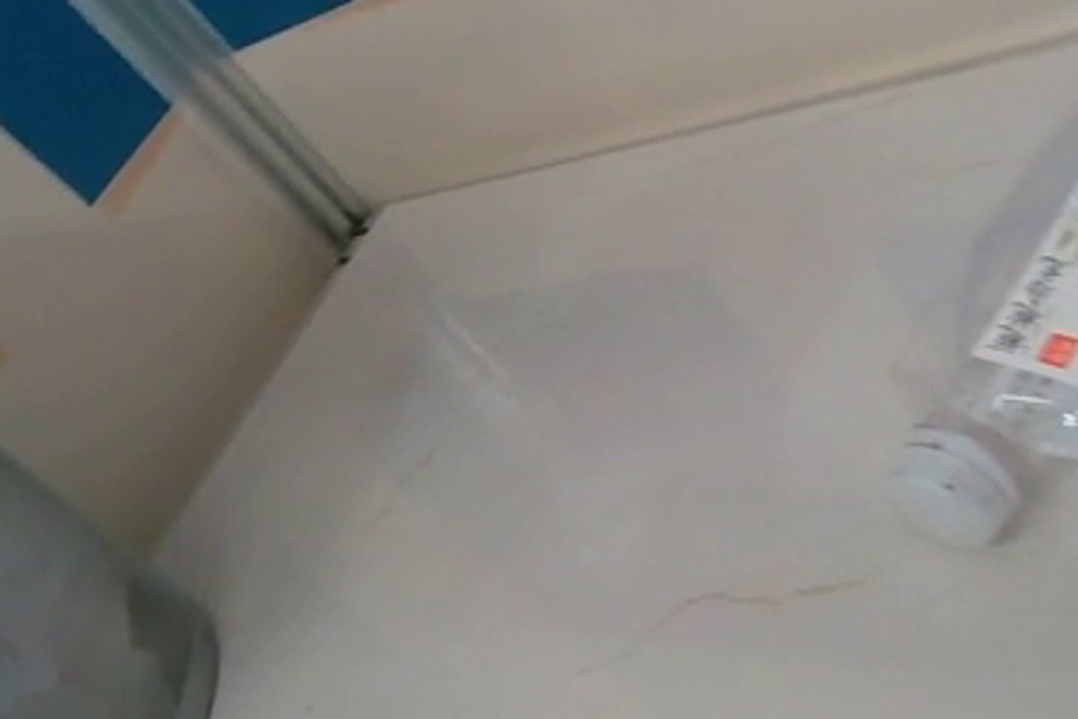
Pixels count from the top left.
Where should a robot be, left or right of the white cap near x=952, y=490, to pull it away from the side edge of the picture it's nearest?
left
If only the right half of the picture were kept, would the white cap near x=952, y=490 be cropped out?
no
